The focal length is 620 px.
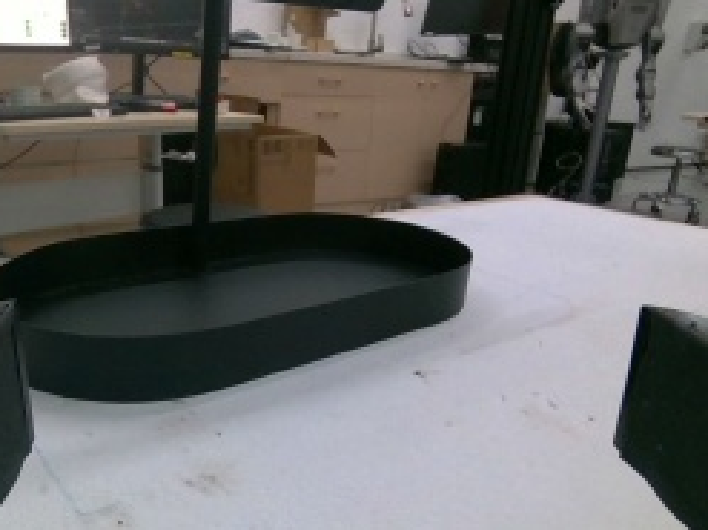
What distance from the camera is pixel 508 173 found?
1645 mm

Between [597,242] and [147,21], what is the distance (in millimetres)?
1645

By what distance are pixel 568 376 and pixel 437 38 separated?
10.564 ft

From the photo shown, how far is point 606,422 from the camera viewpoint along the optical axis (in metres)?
0.279

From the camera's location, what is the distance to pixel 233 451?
226 mm

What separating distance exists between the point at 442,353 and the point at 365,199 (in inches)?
111.94

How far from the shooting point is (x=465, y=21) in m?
3.091

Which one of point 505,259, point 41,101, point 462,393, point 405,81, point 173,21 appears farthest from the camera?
point 405,81

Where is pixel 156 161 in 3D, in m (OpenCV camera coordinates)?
(-0.635, -0.331, 1.942)

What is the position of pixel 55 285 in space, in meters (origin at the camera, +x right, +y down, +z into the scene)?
(-0.175, 0.012, 0.345)

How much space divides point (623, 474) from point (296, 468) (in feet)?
0.397

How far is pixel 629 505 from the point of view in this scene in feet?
0.737

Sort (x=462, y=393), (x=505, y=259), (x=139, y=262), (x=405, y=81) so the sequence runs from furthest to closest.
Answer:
(x=405, y=81) → (x=505, y=259) → (x=139, y=262) → (x=462, y=393)

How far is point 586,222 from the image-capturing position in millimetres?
677

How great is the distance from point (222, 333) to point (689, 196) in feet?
12.780

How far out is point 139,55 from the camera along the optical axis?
6.273ft

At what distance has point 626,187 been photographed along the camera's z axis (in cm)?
382.5

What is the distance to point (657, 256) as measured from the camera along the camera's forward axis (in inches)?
22.07

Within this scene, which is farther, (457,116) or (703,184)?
(703,184)

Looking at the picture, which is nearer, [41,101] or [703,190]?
[41,101]

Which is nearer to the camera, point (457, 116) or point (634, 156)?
point (457, 116)

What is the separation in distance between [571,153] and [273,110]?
1773 mm

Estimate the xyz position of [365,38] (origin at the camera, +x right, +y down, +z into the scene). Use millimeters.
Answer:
(41, -1083, 3074)
